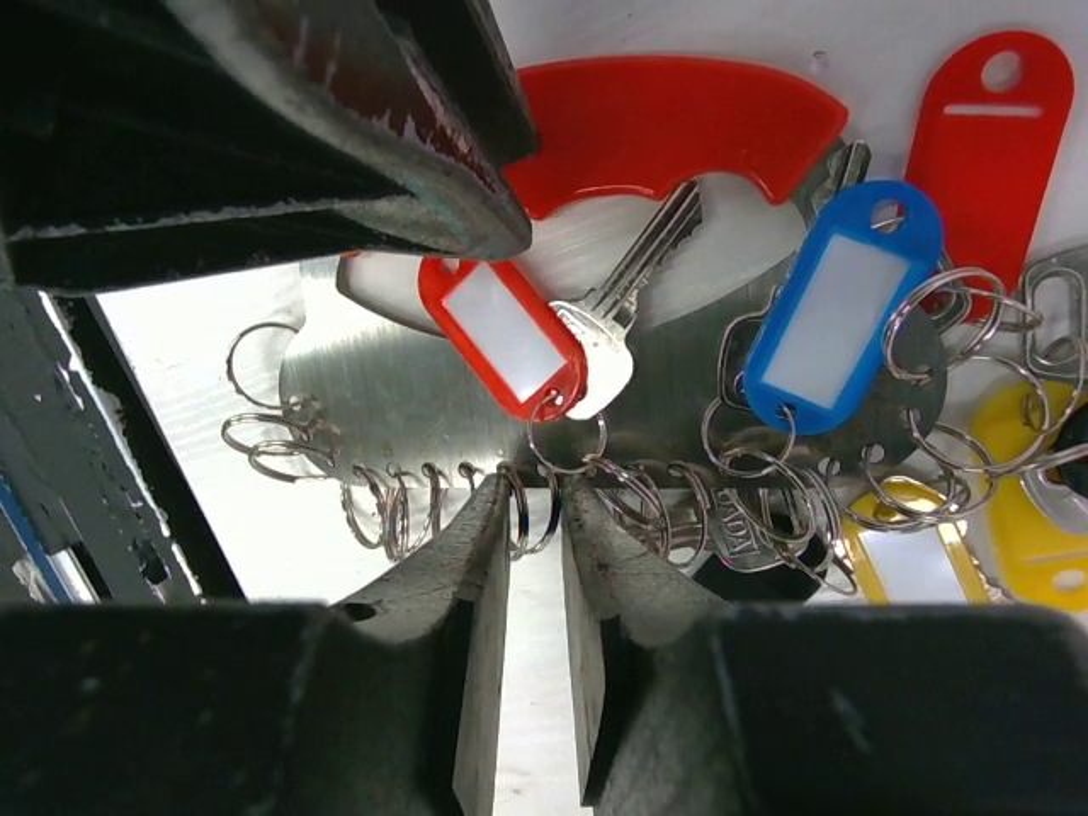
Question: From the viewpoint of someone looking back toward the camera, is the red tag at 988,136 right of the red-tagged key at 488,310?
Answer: no

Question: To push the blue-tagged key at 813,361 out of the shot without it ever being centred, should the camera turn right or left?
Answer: left

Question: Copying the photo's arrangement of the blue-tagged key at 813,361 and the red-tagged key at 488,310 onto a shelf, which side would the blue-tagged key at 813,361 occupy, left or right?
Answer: right

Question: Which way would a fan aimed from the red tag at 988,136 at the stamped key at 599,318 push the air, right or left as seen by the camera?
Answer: left

